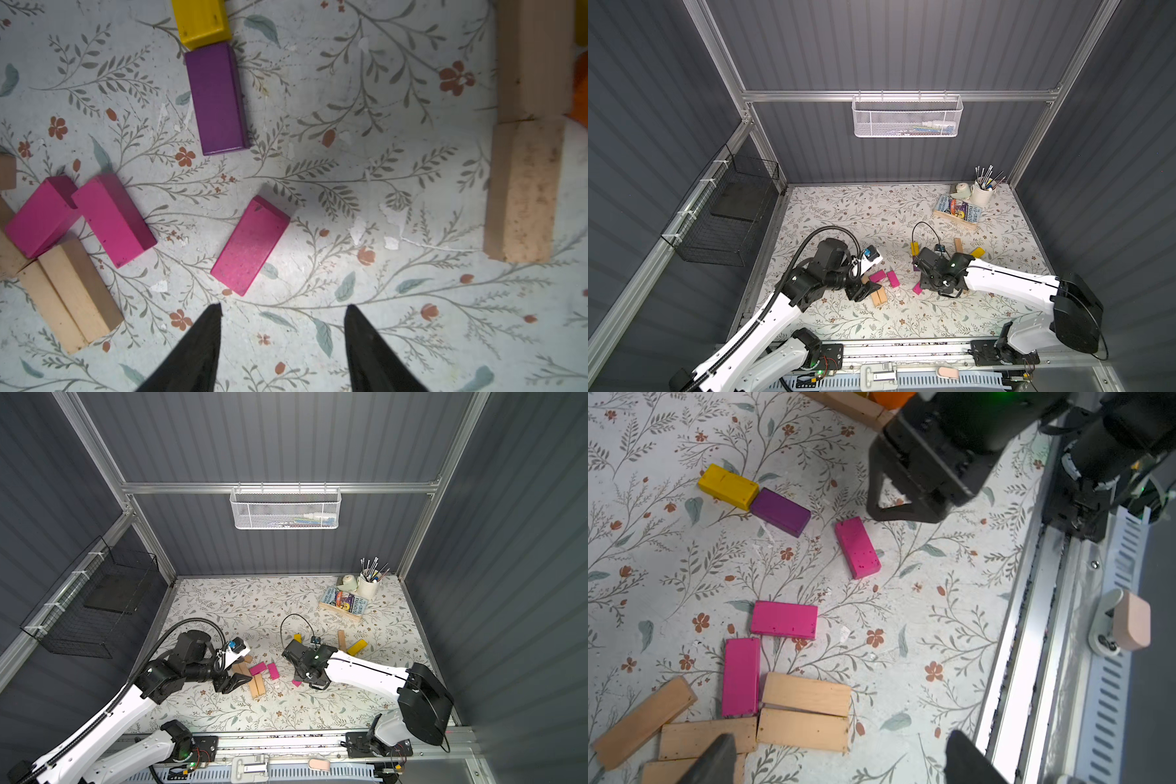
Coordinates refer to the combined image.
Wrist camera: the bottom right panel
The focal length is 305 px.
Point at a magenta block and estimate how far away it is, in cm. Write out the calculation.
Location: (740, 678)
Opposite edges: (722, 676), (759, 678)
Apparent span = sqrt((759 - 722)**2 + (678 - 676)**2) = 37 px
Actual span ~ 3.1 cm
Distance = focal length * actual span / apparent span = 305 * 3.1 / 37 = 25.6 cm
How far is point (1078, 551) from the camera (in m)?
0.350
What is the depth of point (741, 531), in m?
0.328
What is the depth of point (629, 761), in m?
0.245
